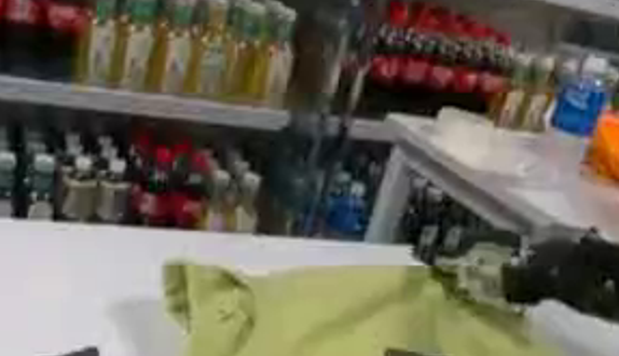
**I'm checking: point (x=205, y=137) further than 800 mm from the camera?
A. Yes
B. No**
A. Yes

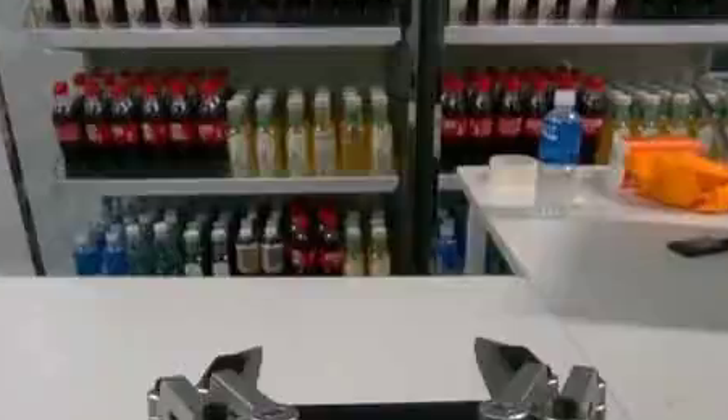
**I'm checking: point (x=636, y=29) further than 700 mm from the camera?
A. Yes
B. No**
A. Yes

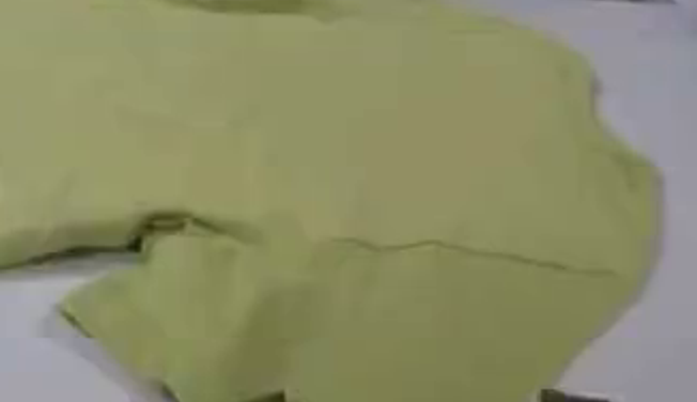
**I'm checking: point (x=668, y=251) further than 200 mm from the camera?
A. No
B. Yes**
B. Yes

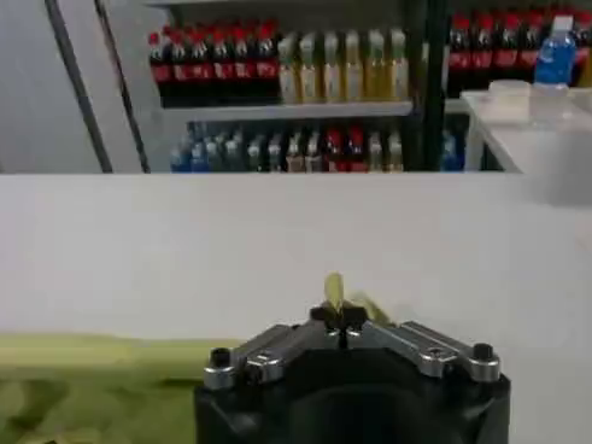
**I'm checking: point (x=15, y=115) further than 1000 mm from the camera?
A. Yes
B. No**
A. Yes

